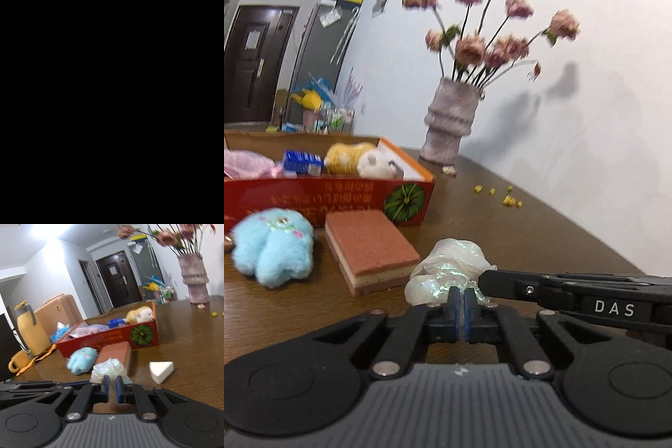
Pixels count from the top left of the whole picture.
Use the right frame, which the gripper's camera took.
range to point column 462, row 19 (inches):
35
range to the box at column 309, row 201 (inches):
10
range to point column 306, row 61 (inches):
82
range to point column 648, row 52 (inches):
15
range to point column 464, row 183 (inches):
24
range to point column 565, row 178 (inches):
25
